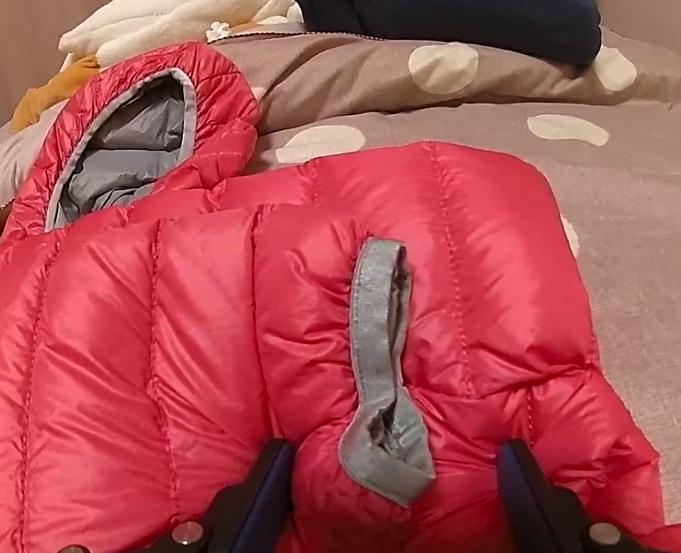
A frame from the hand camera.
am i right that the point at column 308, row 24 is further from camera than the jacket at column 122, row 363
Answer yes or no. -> yes
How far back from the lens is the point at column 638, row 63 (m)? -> approx. 0.342m
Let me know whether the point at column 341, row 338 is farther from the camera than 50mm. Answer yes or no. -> yes
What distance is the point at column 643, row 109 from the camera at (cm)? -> approx. 33.0cm
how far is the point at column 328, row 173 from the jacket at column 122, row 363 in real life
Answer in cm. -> approx. 8.5cm
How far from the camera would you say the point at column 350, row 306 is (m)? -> approx. 0.098m
